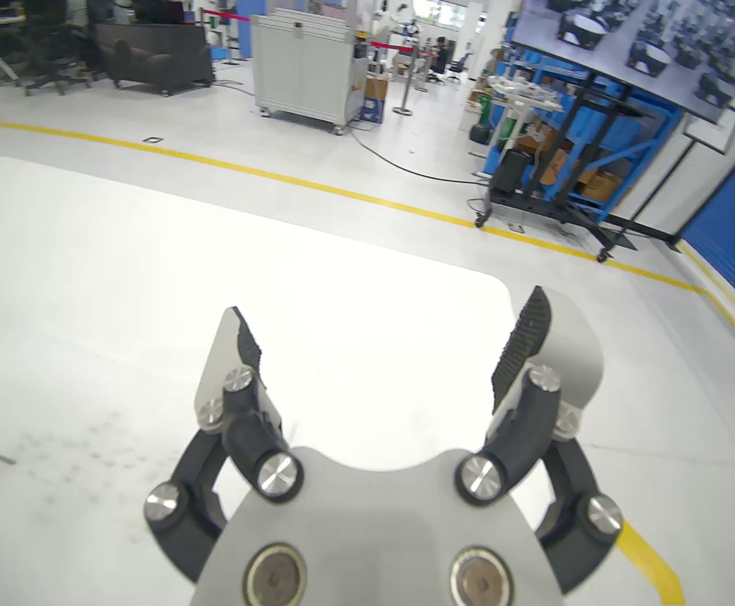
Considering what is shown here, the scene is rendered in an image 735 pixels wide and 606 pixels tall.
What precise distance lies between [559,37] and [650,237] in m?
2.013

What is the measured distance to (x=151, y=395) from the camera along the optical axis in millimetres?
244

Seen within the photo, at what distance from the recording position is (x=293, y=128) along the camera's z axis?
9.533ft

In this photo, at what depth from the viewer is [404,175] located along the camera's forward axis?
245.0 centimetres

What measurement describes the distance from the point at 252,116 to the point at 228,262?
3.413m

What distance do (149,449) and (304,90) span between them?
3162 millimetres

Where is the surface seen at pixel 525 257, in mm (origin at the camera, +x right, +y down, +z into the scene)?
(1030, -191, 1791)

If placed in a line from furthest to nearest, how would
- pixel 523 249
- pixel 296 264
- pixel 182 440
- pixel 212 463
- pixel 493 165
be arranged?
pixel 493 165
pixel 523 249
pixel 296 264
pixel 182 440
pixel 212 463

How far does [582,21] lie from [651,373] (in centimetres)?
183.8

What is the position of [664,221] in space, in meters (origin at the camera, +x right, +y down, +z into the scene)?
(2.585, -0.571, 2.237)

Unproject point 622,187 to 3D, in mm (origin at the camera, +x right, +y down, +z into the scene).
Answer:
(2059, -806, 2124)

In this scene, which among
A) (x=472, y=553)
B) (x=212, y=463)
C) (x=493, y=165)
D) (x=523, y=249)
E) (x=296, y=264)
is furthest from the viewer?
(x=493, y=165)

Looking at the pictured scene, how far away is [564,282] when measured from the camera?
1657 mm

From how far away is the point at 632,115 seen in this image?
5.314 ft

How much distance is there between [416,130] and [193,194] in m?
2.974

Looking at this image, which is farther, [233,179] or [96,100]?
[96,100]

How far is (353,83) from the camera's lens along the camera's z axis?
2.689m

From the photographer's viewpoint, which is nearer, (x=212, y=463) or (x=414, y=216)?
(x=212, y=463)

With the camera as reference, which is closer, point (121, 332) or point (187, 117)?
point (121, 332)

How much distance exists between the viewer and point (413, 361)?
317 mm

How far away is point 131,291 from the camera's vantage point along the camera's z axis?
12.71 inches

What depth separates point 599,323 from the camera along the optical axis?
4.691ft

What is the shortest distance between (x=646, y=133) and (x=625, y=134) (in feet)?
0.651
